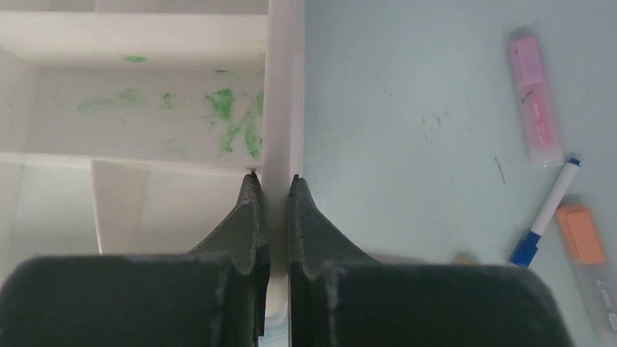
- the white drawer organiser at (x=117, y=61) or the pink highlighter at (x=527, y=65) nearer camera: the white drawer organiser
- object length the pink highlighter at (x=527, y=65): 12 centimetres
